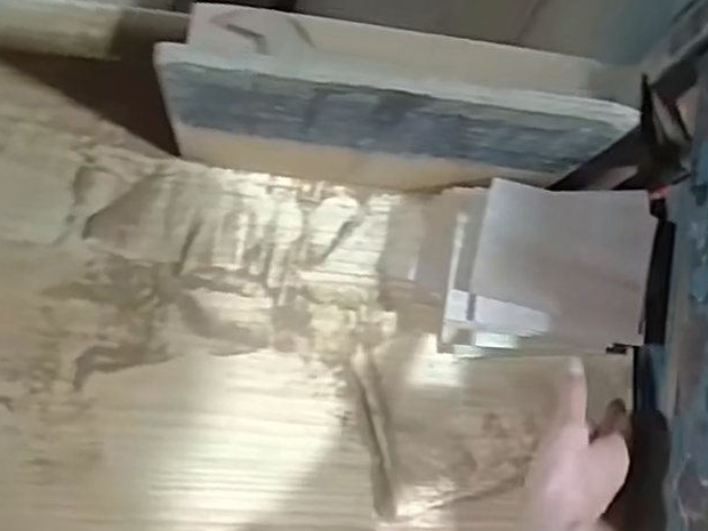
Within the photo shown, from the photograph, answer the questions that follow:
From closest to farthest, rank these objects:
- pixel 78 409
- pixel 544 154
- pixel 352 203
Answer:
pixel 544 154 → pixel 78 409 → pixel 352 203

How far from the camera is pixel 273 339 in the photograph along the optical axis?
2.325ft

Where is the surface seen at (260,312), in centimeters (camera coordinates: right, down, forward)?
(-9.1, 4.6, 71.3)

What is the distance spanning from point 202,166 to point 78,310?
0.599 feet

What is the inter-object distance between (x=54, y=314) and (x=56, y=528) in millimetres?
193

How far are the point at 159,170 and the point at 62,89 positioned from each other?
0.131 meters

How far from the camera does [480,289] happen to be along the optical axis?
65.5 cm

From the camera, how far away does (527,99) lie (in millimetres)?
535

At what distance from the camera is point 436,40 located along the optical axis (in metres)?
0.680

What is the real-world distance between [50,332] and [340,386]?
0.277 m

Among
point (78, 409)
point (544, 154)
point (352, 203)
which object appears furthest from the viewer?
point (352, 203)

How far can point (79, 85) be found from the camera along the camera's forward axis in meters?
0.739

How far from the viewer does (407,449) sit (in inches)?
28.40

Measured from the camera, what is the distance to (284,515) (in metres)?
0.680

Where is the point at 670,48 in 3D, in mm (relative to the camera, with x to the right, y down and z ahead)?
(288, -197, 675)

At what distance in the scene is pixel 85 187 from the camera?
2.331 feet

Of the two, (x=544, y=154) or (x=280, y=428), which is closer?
(x=544, y=154)

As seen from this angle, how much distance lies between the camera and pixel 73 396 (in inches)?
26.45

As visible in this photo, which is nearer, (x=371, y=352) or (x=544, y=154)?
(x=544, y=154)

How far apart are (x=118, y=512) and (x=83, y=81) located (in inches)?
16.64

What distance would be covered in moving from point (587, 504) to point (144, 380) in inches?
15.83

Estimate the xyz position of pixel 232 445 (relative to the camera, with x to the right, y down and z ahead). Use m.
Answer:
(-0.115, 0.170, 0.684)
